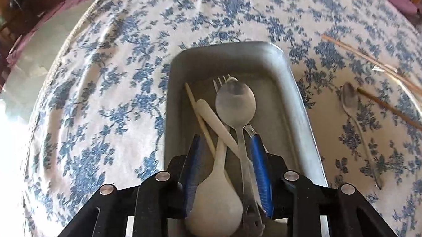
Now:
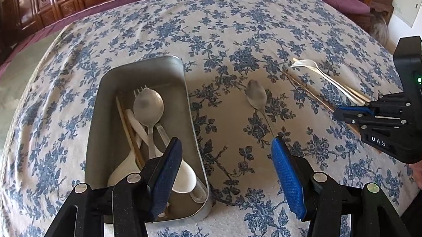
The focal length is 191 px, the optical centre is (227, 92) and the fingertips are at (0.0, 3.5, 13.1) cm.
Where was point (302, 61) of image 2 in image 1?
[380, 65]
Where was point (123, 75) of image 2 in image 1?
[198, 59]
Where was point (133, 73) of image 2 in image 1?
[212, 59]
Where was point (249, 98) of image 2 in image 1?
[343, 102]
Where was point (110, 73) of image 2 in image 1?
[183, 54]
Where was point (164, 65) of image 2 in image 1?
[254, 53]
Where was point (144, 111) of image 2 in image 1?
[232, 109]
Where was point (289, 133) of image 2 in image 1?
[376, 146]
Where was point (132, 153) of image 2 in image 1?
[217, 164]
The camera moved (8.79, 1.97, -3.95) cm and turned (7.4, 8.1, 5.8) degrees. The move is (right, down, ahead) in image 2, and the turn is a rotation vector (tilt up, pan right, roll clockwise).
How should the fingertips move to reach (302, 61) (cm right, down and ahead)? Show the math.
Match in image 1: (380, 65)
Lens distortion: too large to triangulate
Depth ~ 31.6 cm
Right of the camera ~ 13.2 cm
Down from the camera ~ -5.5 cm
Offset = (right, down, depth) - fingertips = (13.2, -5.5, 31.6) - (0.0, 3.5, 13.1) = (13.2, -9.0, 18.5) cm
Between the fingers? no
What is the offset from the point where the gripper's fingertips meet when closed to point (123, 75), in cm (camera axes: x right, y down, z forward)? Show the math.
Match in image 1: (198, 59)
Lens distortion: too large to triangulate
Depth ~ 25.1 cm
Right of the camera ~ -15.3 cm
Down from the camera ~ -2.5 cm
Offset = (right, down, depth) - fingertips = (-15.3, -2.5, 25.1) - (0.0, 3.5, 13.1) = (-15.3, -6.0, 12.0) cm
Between the fingers? no
